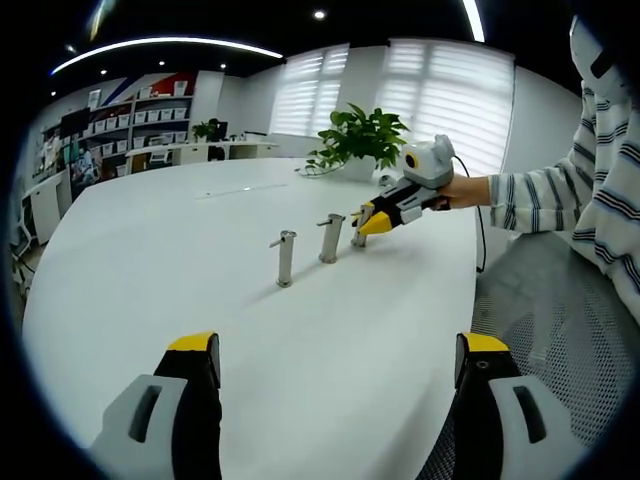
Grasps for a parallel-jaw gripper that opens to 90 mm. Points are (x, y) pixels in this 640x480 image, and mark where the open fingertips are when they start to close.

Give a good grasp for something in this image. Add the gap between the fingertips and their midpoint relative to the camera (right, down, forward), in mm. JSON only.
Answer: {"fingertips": [[271, 257], [298, 260]], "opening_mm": 29, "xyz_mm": [-52, 15, 219]}

